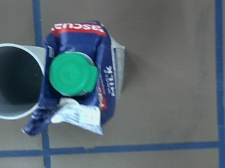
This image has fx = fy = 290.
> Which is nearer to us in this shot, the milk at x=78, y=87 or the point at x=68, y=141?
milk at x=78, y=87
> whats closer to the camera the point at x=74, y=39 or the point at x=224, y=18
point at x=74, y=39
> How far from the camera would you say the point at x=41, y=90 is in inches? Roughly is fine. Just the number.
8
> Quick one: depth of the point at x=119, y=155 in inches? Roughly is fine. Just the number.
16
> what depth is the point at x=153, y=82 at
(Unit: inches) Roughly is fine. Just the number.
15
